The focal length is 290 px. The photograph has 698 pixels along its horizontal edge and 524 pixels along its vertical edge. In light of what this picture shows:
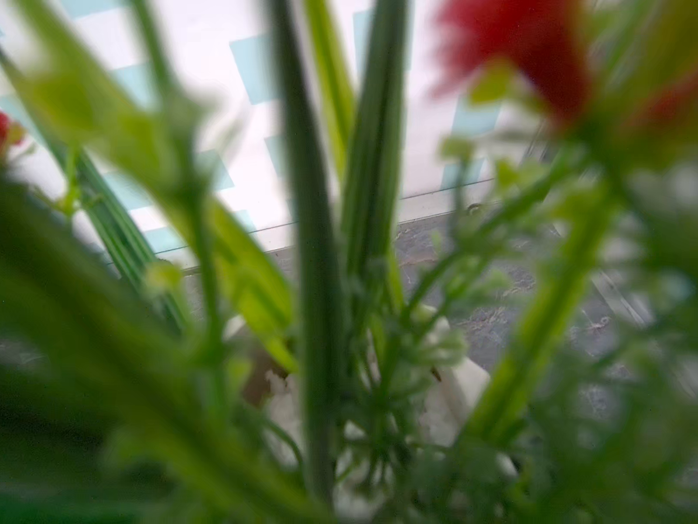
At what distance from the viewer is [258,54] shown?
14.7 centimetres

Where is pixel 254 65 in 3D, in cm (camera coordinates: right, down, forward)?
(-5.1, -9.7, 15.0)

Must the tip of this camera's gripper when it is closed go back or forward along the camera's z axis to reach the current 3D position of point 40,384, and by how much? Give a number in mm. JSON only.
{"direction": "back", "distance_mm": 44}

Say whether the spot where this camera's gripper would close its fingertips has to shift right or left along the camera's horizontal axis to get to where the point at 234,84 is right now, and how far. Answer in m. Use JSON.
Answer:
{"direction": "left", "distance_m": 0.059}

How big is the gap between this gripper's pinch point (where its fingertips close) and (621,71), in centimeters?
12.9

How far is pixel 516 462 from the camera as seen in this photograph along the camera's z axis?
8.1 centimetres

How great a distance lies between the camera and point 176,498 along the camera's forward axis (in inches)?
2.65

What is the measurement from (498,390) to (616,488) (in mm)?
41

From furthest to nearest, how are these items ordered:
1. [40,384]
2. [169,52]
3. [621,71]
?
[169,52], [621,71], [40,384]

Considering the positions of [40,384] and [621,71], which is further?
[621,71]

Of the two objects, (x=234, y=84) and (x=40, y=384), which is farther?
(x=234, y=84)

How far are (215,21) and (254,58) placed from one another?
0.022 m

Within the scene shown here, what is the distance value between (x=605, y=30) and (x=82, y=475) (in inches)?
6.70

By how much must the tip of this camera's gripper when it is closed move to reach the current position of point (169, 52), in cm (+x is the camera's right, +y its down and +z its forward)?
(-8.6, -14.7, 4.4)

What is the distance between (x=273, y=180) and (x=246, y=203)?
0.029 m

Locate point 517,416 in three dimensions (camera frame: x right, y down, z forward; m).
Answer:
(0.068, 0.058, 0.124)

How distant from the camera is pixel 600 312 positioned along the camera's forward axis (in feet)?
0.507

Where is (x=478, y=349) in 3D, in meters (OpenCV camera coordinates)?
(0.064, 0.041, 0.151)

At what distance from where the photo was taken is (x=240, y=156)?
0.187 m

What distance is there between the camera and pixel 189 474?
0.204 ft

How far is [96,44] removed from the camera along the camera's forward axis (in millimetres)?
133

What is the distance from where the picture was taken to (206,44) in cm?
14.0

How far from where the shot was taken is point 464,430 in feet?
0.358

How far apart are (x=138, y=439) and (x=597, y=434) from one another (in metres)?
0.149

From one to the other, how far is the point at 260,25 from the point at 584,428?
21.3 cm

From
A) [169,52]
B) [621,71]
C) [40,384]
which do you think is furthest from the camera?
[169,52]
